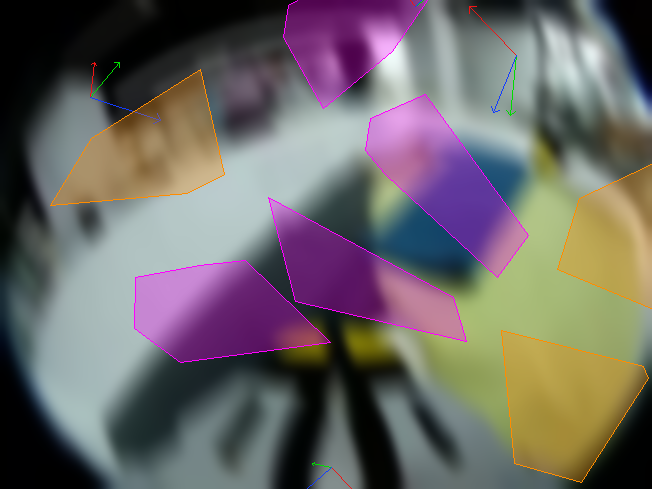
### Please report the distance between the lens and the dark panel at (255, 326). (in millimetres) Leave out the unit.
134

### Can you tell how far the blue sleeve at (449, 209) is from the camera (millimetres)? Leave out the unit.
180

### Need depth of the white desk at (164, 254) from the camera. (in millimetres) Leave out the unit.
225

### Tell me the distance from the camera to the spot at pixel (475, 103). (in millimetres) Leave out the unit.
3206

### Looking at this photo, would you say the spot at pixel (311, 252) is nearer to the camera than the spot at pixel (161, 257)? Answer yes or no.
yes

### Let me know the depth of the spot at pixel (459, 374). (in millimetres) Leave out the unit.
84

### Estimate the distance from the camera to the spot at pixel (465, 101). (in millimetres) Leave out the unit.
3361

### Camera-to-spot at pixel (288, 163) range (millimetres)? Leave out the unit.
356

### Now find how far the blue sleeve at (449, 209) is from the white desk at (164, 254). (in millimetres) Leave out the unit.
343

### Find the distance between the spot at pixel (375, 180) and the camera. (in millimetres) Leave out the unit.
248

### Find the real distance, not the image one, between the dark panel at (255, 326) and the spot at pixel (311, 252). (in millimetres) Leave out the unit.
75

